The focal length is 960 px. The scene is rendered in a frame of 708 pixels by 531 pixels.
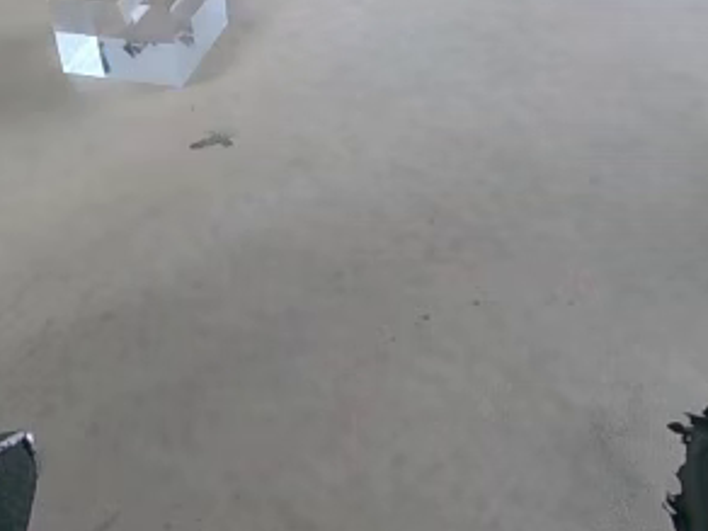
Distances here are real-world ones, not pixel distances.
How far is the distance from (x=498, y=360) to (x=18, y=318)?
93mm

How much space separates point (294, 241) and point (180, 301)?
29 millimetres

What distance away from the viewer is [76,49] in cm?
24.9

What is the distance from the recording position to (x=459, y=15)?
27.8 centimetres

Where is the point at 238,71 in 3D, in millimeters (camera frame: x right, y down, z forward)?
(-30, -50, 255)

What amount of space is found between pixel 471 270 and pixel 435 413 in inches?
1.54

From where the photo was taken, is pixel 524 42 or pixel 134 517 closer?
pixel 134 517

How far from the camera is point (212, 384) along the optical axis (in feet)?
0.57

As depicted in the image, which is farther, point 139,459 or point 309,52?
point 309,52

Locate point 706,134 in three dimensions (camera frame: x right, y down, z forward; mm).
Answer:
(81, -30, 235)

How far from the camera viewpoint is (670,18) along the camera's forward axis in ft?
0.91

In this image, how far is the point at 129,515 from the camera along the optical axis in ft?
0.50

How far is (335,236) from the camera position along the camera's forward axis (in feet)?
0.68

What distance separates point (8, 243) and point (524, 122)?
12.3cm

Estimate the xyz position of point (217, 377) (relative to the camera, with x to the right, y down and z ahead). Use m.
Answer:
(-0.026, 0.021, 0.176)

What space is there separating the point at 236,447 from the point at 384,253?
58 millimetres

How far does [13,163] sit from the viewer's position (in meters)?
0.22

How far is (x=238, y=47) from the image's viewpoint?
0.862ft

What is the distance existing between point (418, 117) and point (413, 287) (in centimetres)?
6.0

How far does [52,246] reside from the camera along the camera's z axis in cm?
20.2

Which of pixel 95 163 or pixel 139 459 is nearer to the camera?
pixel 139 459
